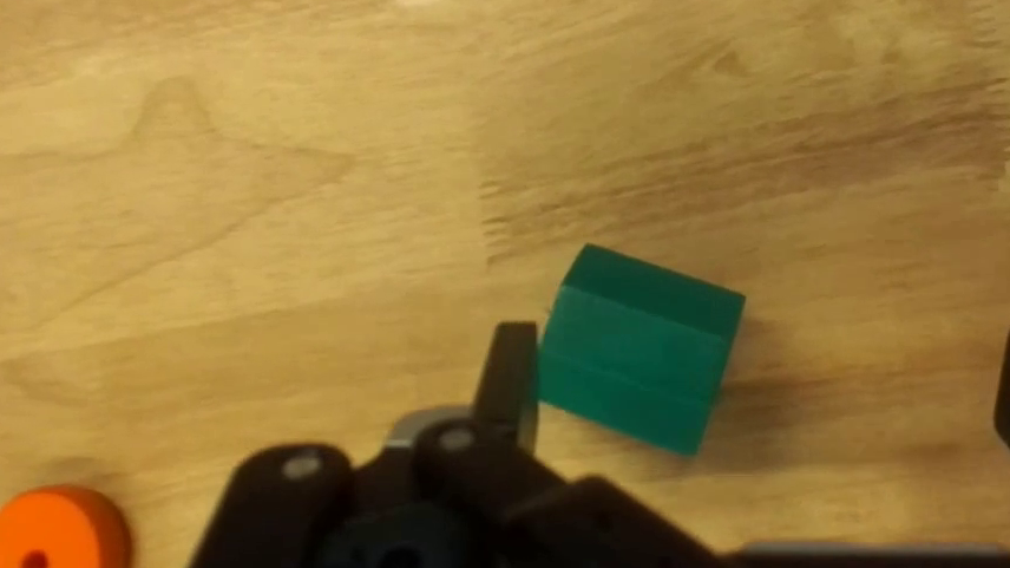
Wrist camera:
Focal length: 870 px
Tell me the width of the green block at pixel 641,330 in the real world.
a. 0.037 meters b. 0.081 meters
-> a.
